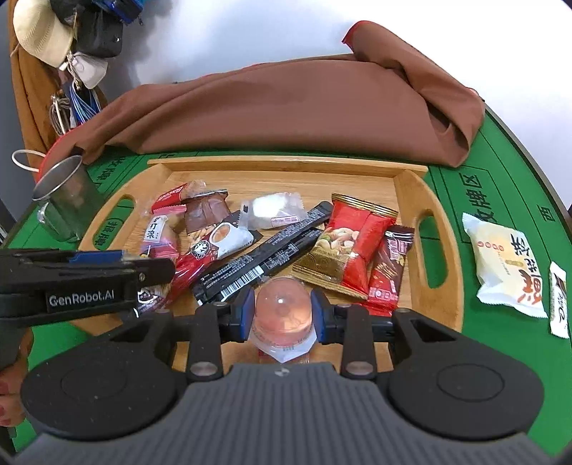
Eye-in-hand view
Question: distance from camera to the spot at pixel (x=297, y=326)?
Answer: Its depth is about 12.7 cm.

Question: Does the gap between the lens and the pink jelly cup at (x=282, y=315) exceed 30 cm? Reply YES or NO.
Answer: NO

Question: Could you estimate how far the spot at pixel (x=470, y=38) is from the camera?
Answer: Looks like 49.4 cm.

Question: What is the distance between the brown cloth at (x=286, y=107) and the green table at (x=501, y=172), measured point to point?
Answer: I get 36.2 cm.

